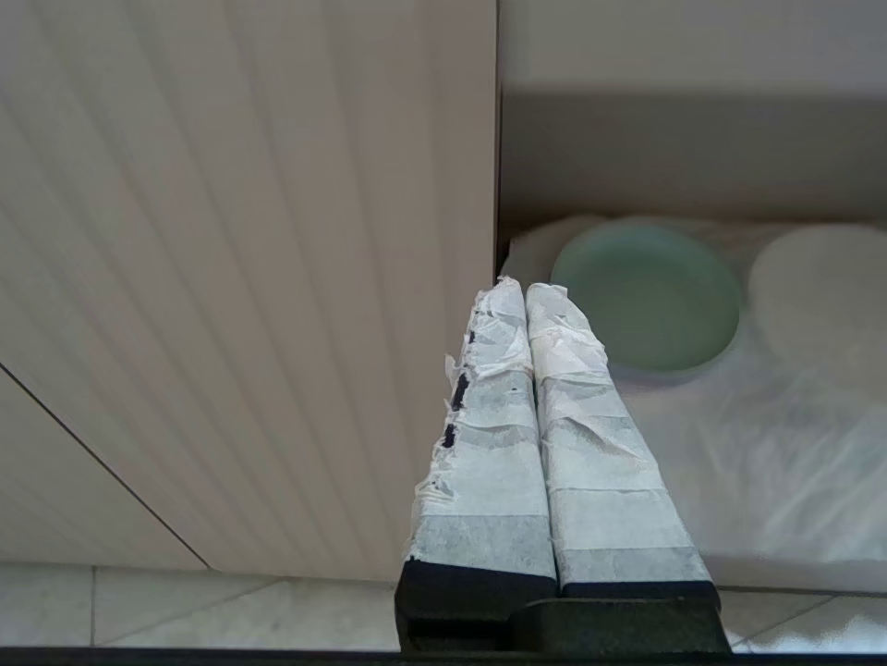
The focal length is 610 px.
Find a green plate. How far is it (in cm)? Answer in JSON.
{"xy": [651, 285], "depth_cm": 65.5}
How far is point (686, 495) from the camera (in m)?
0.62
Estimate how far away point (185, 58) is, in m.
0.28
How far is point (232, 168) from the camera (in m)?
0.32
